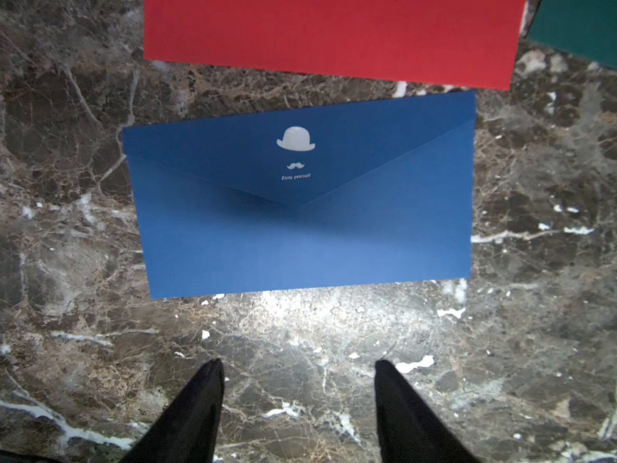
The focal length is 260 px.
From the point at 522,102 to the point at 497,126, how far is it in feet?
0.060

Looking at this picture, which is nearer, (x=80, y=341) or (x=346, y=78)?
(x=346, y=78)

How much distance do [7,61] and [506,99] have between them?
0.312 m

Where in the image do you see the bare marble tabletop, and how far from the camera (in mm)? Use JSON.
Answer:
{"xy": [48, 249], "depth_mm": 172}

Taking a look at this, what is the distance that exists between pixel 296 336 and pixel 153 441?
134mm

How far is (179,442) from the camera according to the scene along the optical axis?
0.205ft

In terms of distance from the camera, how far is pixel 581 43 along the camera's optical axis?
0.516 ft

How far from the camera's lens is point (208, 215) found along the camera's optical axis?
17.0 centimetres

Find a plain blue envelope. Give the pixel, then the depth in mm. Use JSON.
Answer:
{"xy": [304, 233], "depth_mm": 174}

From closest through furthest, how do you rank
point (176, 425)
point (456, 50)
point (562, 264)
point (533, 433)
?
point (176, 425), point (456, 50), point (562, 264), point (533, 433)

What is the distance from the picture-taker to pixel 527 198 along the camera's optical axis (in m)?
0.174

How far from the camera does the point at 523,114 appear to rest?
164 millimetres

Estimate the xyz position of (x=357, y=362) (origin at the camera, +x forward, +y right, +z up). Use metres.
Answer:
(0.193, 0.034, -0.088)

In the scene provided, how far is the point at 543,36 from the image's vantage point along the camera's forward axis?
0.512 ft

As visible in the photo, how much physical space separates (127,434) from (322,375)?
0.163 meters

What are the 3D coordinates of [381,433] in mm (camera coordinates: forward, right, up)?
(90, 24, -63)

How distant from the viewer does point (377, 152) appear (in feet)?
0.536

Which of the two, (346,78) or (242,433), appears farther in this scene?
(242,433)

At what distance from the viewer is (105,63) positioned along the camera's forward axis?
0.498ft
